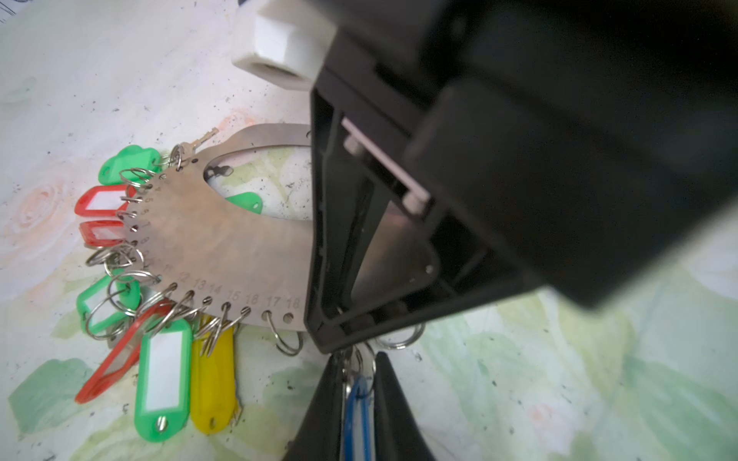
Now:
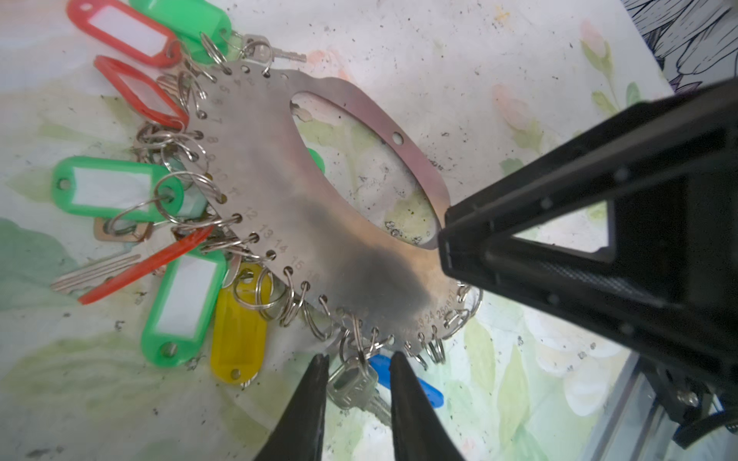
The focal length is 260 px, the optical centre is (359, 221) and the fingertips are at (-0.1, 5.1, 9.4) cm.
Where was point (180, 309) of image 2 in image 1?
[163, 383]
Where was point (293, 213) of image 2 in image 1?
[222, 256]
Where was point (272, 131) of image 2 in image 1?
[192, 204]
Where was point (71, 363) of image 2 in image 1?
[99, 453]
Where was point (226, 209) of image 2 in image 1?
[163, 285]
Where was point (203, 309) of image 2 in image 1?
[181, 376]
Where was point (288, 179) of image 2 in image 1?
[212, 232]
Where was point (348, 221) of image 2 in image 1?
[277, 232]
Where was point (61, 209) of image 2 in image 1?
[86, 333]
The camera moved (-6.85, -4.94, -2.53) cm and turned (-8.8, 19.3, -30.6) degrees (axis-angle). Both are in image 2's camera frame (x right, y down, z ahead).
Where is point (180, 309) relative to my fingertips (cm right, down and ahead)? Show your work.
Match in image 1: (163, 383)
Lens distortion: small
Without the rotation = (163, 383) rotated by (8.8, -19.3, 30.6) degrees = (-88, 200)
Shift in x = -88 - 180 = -268 px
Pixels from centre = -88 - 359 = -447 px
Depth = (focal length * move right - pixels from centre * move ahead) / shift = (260 * (-6.85) - (-447) * (-2.53)) / (-268) = (-1781 - 1130.91) / (-268) = -2911.91 / (-268) = 10.9 cm
Right of the camera ≈ -7.5 cm
Down from the camera ≈ 3.4 cm
From the fingertips = (right, down, depth) - fingertips = (-7.5, 3.4, 10.9) - (-0.1, 5.1, 9.4) = (-7.4, -1.7, 1.5) cm
If I closed now, would that point be between the fingertips? no
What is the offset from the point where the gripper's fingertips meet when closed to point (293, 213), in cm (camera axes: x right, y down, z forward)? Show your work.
Match in image 1: (222, 256)
Lens distortion: small
Without the rotation = (222, 256) rotated by (8.8, -19.3, 30.6) degrees = (94, 96)
Shift in x = 94 - 293 = -199 px
Pixels from centre = 94 - 359 = -265 px
Depth = (focal length * move right - pixels from centre * move ahead) / shift = (260 * (-6.85) - (-265) * (-2.53)) / (-199) = (-1781 - 670.45) / (-199) = -2451.45 / (-199) = 12.3 cm
Right of the camera = (x - centre x) * depth / focal length = (293 - 359) * 12.3 / 260 = -3.1 cm
Down from the camera = (y - centre y) * depth / focal length = (213 - 221) * 12.3 / 260 = -0.4 cm
From the fingertips = (right, down, depth) - fingertips = (-3.1, -0.4, 12.3) - (-0.1, 5.1, 9.4) = (-3.0, -5.5, 2.9) cm
If I closed now, would that point be between the fingertips? no
